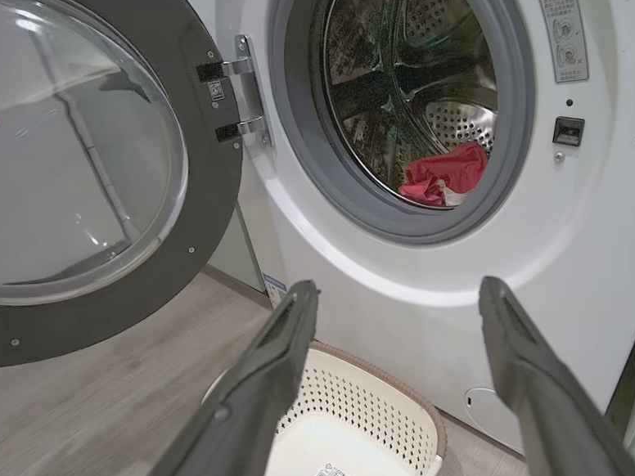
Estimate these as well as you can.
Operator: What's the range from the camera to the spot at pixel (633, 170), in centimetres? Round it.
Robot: 25 centimetres
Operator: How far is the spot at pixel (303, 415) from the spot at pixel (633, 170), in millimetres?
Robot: 588 millimetres
